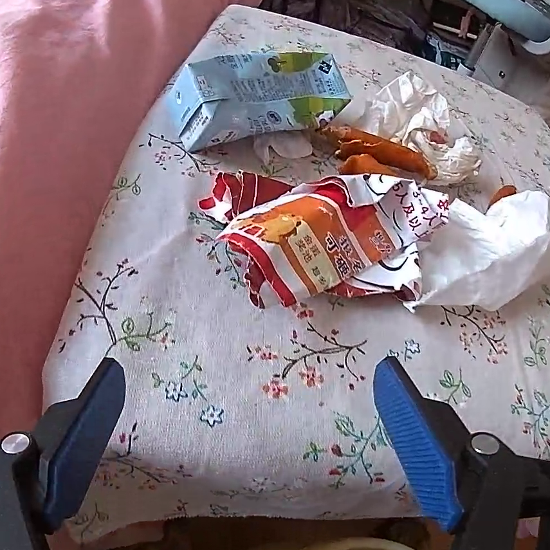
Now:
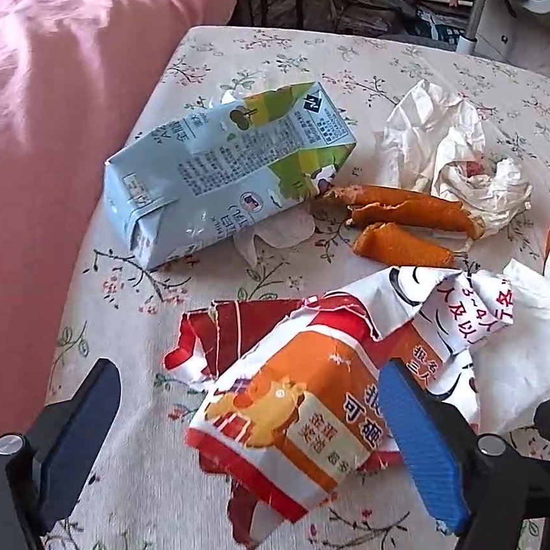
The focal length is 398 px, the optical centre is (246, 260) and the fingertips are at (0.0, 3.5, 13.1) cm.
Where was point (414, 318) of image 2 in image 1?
[377, 205]
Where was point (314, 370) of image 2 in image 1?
[307, 211]
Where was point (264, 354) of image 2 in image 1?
[273, 204]
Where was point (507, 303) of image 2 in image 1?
[444, 208]
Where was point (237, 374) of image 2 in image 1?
[253, 212]
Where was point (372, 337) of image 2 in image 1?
[348, 203]
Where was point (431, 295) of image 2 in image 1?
[390, 191]
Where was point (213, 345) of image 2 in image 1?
[238, 195]
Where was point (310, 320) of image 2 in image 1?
[307, 190]
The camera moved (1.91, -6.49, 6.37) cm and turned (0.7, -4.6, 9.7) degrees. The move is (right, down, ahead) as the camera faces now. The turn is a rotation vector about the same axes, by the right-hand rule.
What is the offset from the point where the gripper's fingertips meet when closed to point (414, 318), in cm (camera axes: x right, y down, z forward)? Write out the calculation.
In image 1: (377, 205)
Lens distortion: large, but it has little effect on this depth
Corrected for the turn = (377, 205) rotated by (-0.7, 4.6, -9.7) degrees = (402, 184)
Shift in y = 184 − 318 = -134 px
Pixels from centre = 184 − 260 = -76 px
Depth = (focal length × move down − pixels from centre × move ahead) / shift = (398 × (-6.49) − (-76) × 6.37) / (-134) = (-2583.02 − (-484.12)) / (-134) = -2098.9 / (-134) = 15.7 cm
Right of the camera ≈ 7.1 cm
Down from the camera ≈ 2.4 cm
From the fingertips = (right, down, depth) − fingertips = (7.1, 2.4, 15.7) − (0.0, 3.5, 13.1) = (7.1, -1.1, 2.6) cm
Between the fingers? no
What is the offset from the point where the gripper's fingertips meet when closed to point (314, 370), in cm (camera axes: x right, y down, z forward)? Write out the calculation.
In image 1: (307, 211)
Lens distortion: small
Corrected for the turn = (307, 211) rotated by (-0.7, 4.6, -9.7) degrees = (331, 203)
Shift in y = 203 − 370 = -167 px
Pixels from centre = 203 − 260 = -57 px
Depth = (focal length × move down − pixels from centre × move ahead) / shift = (398 × (-6.49) − (-57) × 6.37) / (-167) = (-2583.02 − (-363.09)) / (-167) = -2219.93 / (-167) = 13.3 cm
Right of the camera = (x − centre x) × depth / focal length = (314 − 246) × 13.3 / 398 = 2.3 cm
Down from the camera = (y − centre y) × depth / focal length = (370 − 260) × 13.3 / 398 = 3.7 cm
From the fingertips = (right, down, depth) − fingertips = (2.3, 3.7, 13.3) − (0.0, 3.5, 13.1) = (2.3, 0.2, 0.2) cm
Between the fingers? maybe
